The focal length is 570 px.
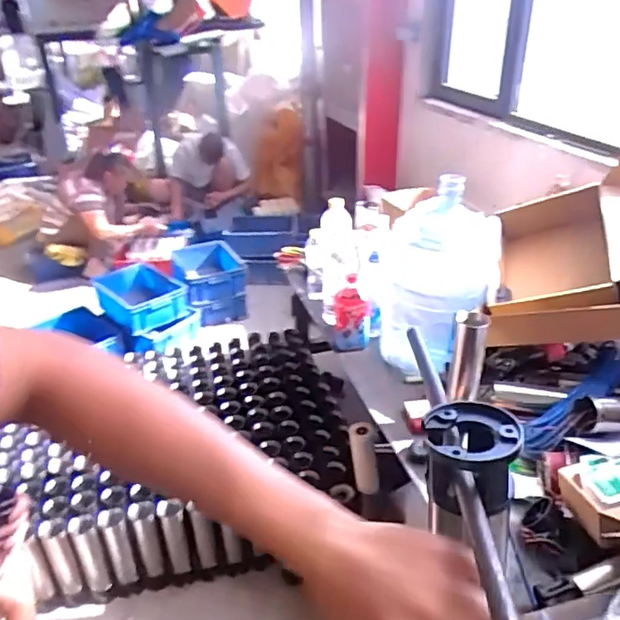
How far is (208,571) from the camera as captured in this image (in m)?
1.719

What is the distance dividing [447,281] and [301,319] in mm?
969

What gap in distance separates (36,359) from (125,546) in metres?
1.388

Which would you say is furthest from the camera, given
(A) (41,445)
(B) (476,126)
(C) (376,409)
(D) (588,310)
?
(B) (476,126)

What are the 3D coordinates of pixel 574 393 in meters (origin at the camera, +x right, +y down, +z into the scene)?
(0.588, 0.185, 1.266)

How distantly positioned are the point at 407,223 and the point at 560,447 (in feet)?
2.245

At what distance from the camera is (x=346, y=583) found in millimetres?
389

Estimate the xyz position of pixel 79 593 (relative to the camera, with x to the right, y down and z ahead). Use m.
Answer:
(-0.665, 0.817, 1.641)

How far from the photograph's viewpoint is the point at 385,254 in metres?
1.618

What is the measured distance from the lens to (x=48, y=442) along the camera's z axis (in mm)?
1806

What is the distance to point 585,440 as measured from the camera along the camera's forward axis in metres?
1.140

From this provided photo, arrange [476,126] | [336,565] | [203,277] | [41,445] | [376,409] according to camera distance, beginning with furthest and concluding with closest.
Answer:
[203,277] → [476,126] → [41,445] → [376,409] → [336,565]

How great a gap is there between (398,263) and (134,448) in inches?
50.18

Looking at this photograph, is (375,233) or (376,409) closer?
(376,409)

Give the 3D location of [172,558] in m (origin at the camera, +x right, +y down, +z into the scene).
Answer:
(-0.398, 0.720, 1.654)

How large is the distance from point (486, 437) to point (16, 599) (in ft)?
3.293

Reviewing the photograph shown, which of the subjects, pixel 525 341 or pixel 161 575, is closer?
pixel 525 341

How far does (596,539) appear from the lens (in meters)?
0.956

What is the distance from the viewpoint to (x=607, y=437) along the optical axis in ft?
3.770

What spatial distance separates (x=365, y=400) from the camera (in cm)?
144.6

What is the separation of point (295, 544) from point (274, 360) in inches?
69.23

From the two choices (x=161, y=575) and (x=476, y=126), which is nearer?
(x=161, y=575)

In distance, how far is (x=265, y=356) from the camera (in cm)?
219.4
